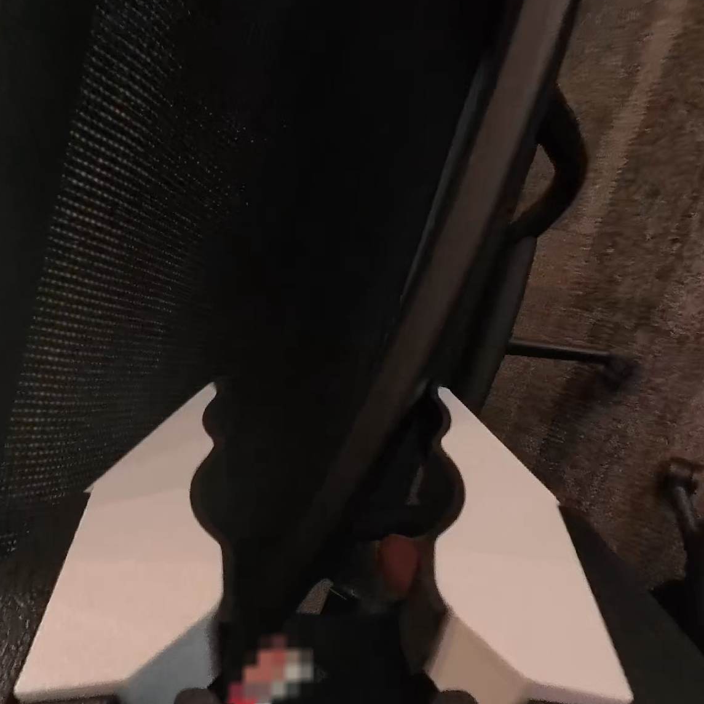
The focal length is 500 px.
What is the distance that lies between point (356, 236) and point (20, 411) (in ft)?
0.481

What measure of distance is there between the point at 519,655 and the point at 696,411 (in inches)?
38.03

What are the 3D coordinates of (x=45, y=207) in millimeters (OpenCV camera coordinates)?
(-60, -27, 100)

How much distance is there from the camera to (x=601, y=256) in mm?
961

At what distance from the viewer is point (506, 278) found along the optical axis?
0.709 ft

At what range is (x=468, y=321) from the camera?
14.9cm

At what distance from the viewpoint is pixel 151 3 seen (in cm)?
11.4

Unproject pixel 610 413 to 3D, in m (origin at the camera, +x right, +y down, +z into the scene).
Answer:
(0.463, 0.120, 0.905)

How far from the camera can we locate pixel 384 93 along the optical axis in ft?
0.594

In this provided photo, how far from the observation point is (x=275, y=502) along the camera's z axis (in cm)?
20.0

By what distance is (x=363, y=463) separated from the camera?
12.6 centimetres

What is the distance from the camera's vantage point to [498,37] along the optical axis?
0.481ft

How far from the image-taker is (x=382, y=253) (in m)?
0.231

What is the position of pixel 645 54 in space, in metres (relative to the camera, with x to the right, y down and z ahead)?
(0.507, -0.499, 0.988)

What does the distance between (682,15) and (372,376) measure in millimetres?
1149
